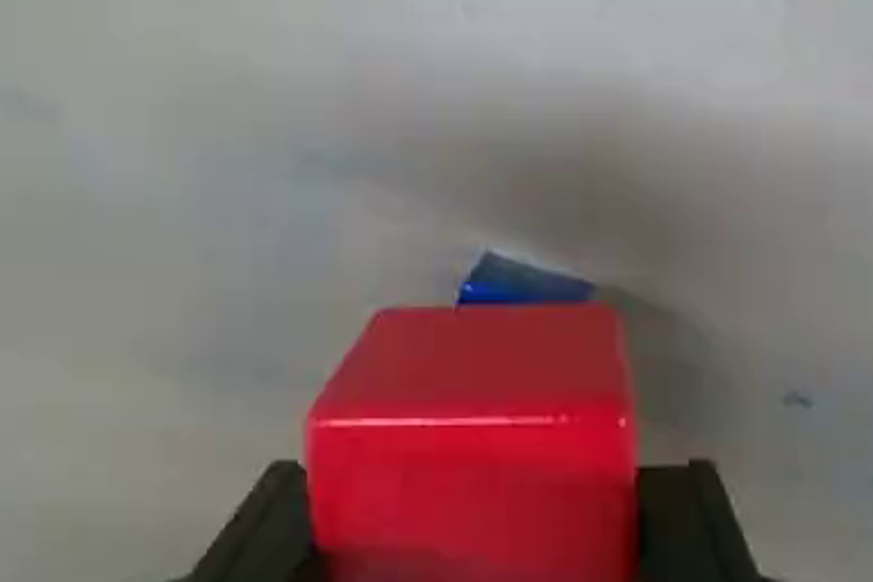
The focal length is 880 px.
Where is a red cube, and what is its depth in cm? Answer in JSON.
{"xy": [469, 435], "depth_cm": 11.6}
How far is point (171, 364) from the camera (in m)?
0.252
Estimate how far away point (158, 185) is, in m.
0.244
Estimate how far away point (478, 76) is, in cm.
23.4
